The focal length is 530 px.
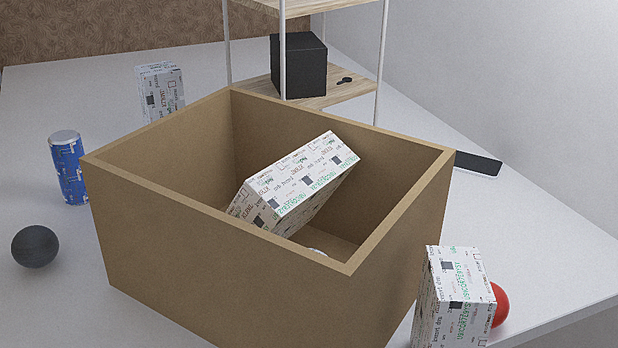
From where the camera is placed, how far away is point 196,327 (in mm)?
710

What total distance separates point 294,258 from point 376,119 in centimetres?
56.7

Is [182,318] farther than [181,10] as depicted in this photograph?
No

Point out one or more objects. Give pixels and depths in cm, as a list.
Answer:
- ball [34, 246]: 78.9 cm
- box [452, 300]: 55.5 cm
- can [69, 165]: 92.1 cm

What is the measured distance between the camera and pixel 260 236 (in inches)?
21.72

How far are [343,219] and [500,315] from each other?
0.935ft

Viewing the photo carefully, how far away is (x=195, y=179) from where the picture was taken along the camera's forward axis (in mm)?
878

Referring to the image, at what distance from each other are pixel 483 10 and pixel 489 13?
0.059ft

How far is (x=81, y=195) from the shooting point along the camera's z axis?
95.9 cm

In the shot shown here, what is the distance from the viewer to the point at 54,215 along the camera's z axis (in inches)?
37.23

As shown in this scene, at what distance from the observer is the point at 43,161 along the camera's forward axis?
3.624 ft

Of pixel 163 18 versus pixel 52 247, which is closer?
pixel 52 247

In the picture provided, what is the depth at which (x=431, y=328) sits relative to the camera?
22.95 inches

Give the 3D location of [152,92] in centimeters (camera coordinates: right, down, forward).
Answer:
(-30.7, -16.1, 104.0)

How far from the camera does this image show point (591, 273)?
836mm

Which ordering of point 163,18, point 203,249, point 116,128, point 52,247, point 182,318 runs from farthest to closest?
point 163,18
point 116,128
point 52,247
point 182,318
point 203,249

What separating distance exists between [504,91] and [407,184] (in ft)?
1.457

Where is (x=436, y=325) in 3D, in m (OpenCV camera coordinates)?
(0.138, 0.164, 0.573)
